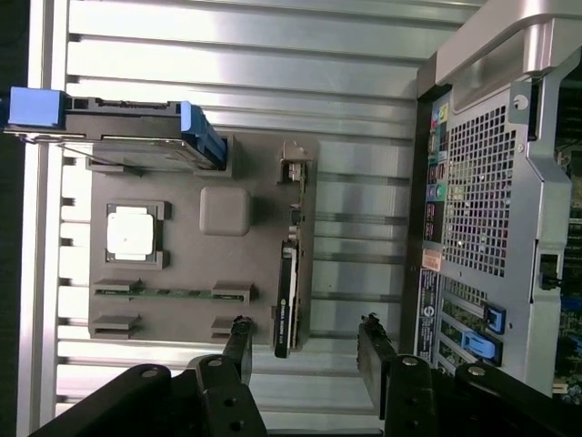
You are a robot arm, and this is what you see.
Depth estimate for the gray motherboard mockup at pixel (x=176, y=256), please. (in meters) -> 0.350 metres.
